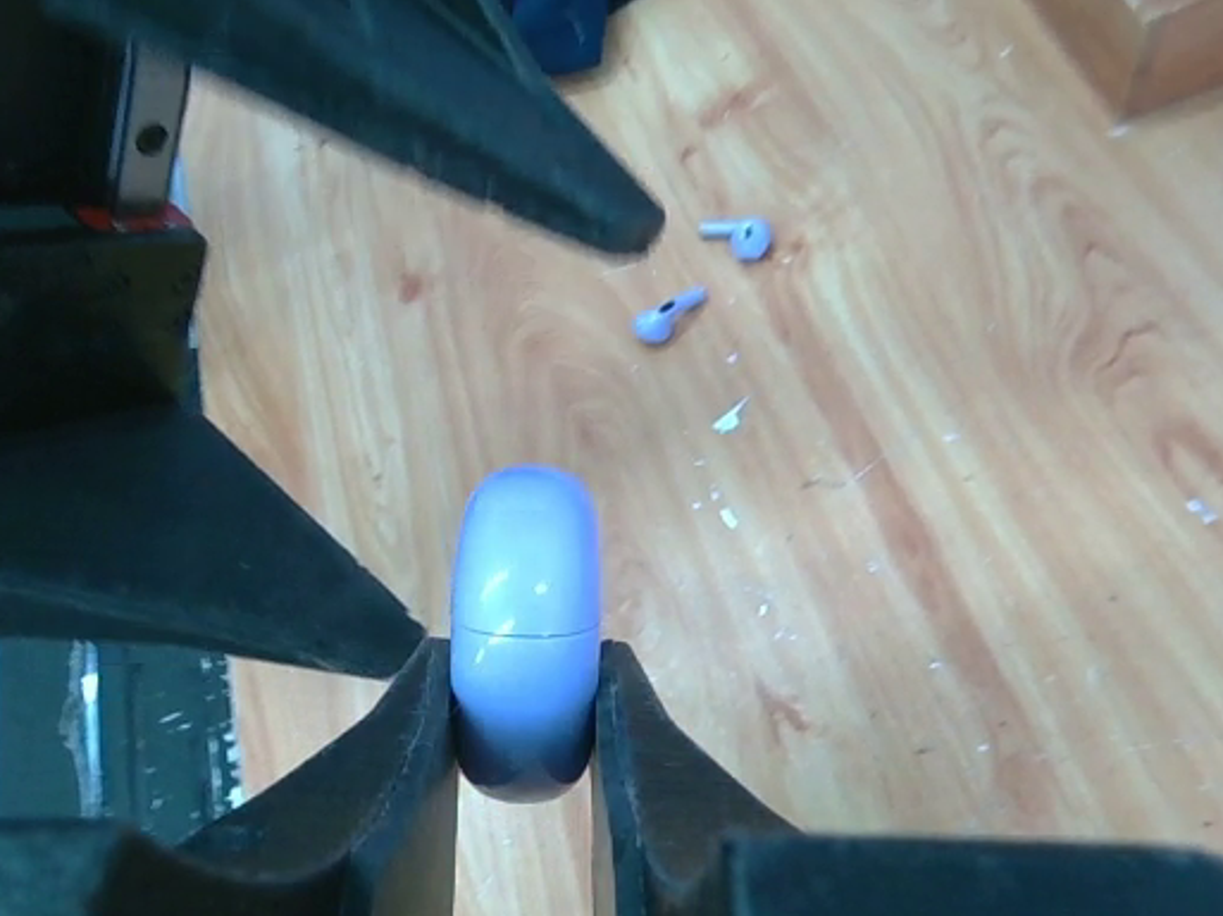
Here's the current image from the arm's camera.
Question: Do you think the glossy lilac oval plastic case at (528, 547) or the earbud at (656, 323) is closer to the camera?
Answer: The glossy lilac oval plastic case.

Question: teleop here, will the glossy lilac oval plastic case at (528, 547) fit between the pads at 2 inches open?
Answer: Yes.

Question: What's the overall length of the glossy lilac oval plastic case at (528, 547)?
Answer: 2 inches.

